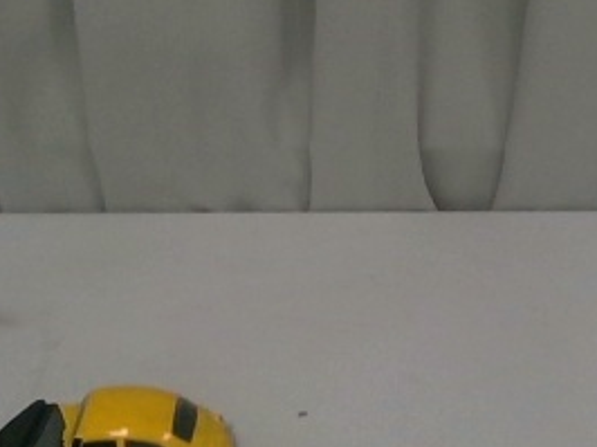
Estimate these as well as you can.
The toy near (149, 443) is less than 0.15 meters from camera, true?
No.
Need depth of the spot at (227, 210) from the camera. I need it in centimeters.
Roughly 58.5 centimeters from the viewpoint.
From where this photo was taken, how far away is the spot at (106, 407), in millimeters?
Roughly 383 millimeters from the viewpoint.
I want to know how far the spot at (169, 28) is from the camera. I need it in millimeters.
Approximately 491 millimeters.
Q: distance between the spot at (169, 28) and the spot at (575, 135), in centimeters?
roughly 25.2 centimeters
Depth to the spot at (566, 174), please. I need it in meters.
Depth: 0.564 meters.
